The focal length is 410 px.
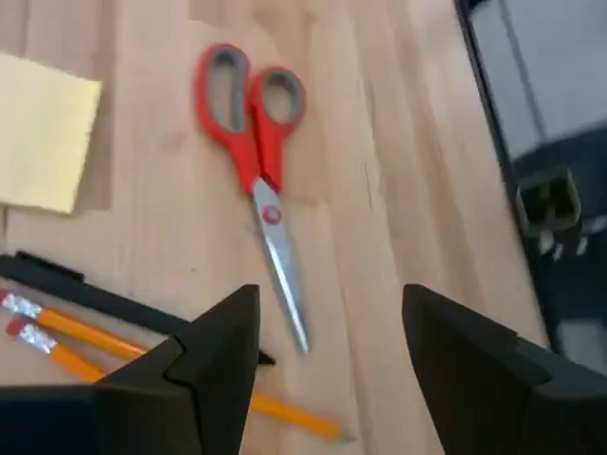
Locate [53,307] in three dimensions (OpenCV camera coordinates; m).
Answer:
(-0.111, 0.036, 0.178)

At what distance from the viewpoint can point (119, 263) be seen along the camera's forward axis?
0.646ft

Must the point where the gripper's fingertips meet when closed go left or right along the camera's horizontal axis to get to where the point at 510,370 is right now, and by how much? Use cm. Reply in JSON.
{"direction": "right", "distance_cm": 2.4}

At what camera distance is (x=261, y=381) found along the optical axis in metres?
0.212

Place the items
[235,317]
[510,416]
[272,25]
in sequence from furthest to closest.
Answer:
[272,25] > [235,317] > [510,416]

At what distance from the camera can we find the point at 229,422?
7.5cm

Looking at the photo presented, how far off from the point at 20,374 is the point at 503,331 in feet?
0.601

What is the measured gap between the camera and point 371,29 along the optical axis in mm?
346

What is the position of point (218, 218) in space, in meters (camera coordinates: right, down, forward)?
(-0.048, -0.005, 0.229)

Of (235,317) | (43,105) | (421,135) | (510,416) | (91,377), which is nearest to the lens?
(510,416)

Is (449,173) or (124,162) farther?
(449,173)

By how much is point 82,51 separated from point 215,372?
0.734 ft

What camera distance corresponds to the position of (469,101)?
0.383 meters

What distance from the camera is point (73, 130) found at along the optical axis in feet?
0.674

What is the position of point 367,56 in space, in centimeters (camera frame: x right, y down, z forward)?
(5.1, -13.9, 33.3)

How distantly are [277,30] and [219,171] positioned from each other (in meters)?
0.126

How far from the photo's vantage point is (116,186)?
208 millimetres

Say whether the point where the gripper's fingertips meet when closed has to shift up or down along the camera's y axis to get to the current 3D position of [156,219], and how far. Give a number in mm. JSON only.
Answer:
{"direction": "up", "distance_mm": 24}

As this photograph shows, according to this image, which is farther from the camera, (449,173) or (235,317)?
(449,173)

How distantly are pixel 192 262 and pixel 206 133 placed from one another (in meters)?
0.079

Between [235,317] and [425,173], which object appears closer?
[235,317]

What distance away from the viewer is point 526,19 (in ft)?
1.348

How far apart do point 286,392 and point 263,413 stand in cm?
1.6

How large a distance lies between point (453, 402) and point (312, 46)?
0.285 metres

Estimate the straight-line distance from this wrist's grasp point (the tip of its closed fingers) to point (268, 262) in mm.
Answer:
128

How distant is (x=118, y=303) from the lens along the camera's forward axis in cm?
18.8

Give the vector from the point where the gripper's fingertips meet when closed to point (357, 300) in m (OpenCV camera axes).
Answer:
(0.025, 0.025, 0.145)
